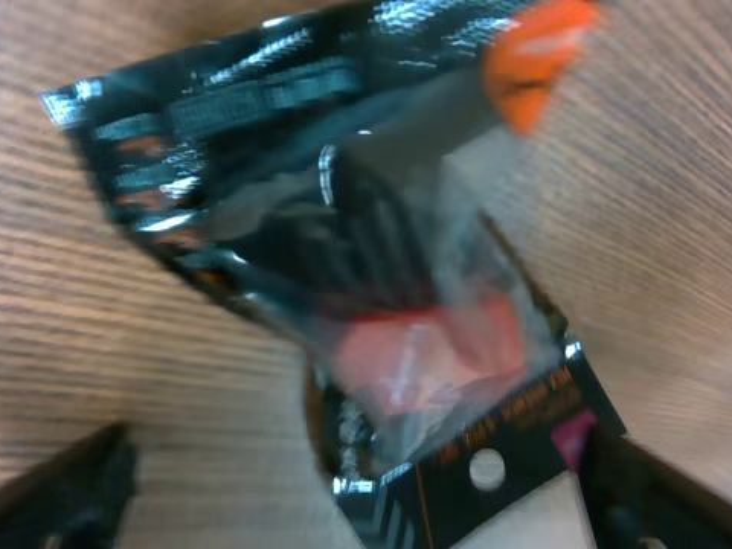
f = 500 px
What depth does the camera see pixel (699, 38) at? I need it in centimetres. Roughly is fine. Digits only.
12
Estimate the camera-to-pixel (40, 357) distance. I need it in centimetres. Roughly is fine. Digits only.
9
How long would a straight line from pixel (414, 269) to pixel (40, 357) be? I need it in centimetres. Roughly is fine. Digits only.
7
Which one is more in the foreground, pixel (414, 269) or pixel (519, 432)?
pixel (414, 269)
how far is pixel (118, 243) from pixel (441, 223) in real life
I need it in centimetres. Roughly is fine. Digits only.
5
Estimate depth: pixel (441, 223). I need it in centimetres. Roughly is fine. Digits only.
8
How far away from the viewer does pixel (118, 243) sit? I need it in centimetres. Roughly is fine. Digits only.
8
